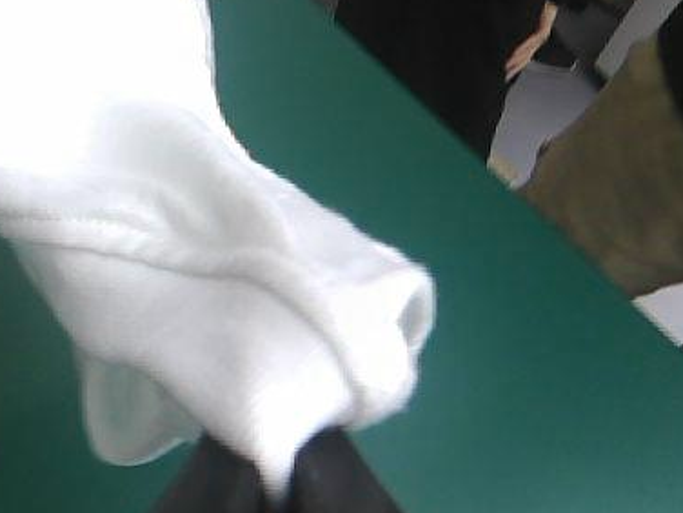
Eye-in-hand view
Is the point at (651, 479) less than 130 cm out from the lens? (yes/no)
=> Yes.
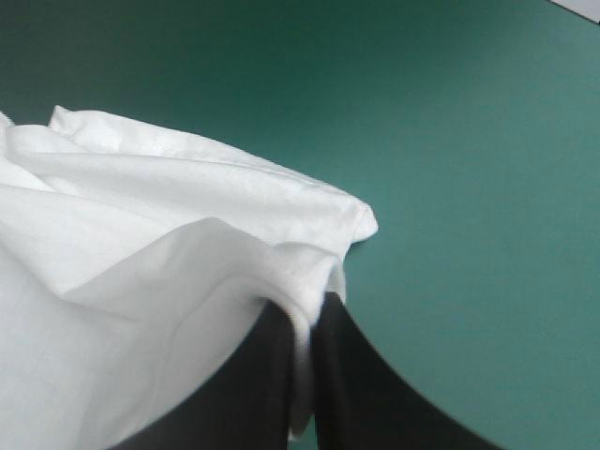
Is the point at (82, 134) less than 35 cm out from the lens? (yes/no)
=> Yes.
